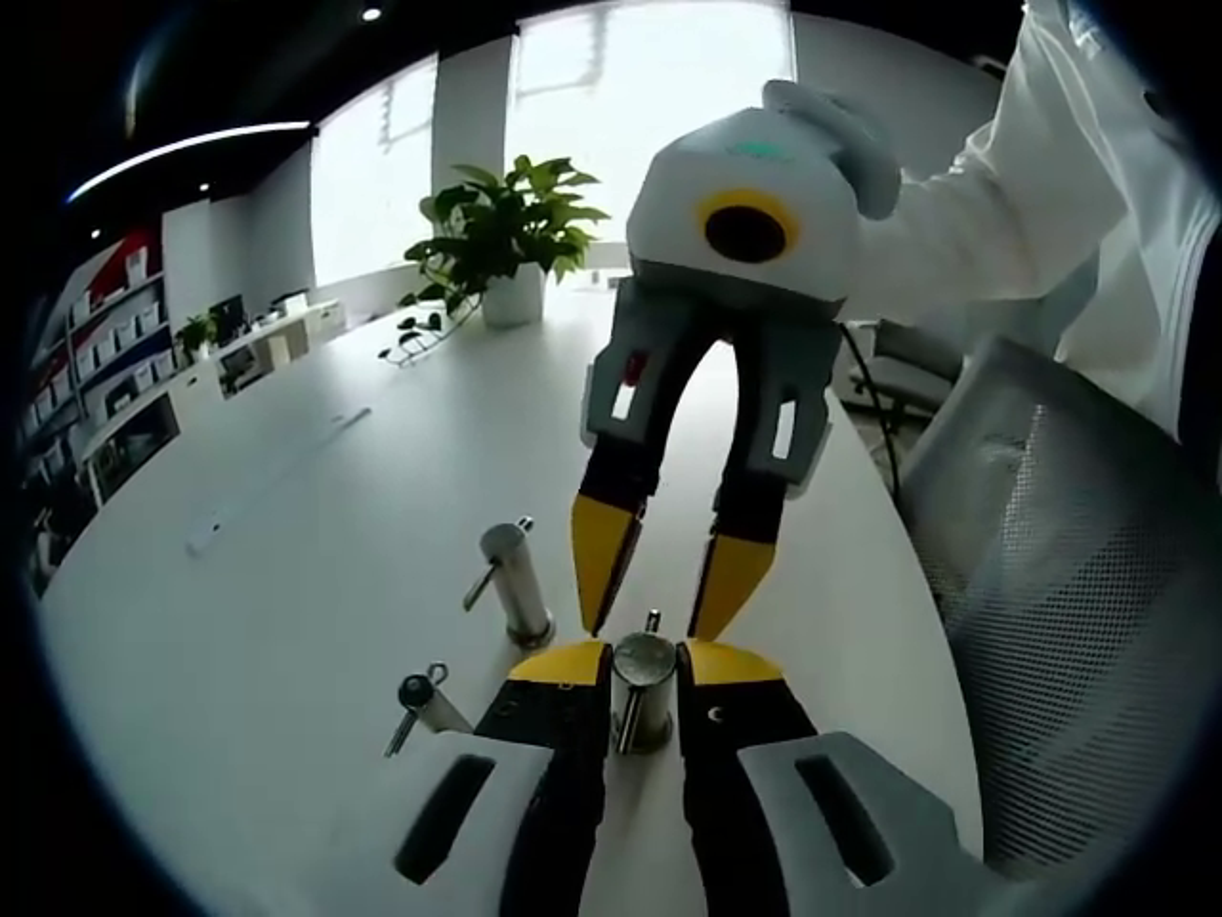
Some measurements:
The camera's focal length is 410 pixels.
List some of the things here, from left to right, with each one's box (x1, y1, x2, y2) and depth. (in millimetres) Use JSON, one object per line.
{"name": "white cabinet", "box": [306, 300, 346, 348], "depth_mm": 2230}
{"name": "green potted plant", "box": [401, 155, 607, 327], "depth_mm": 632}

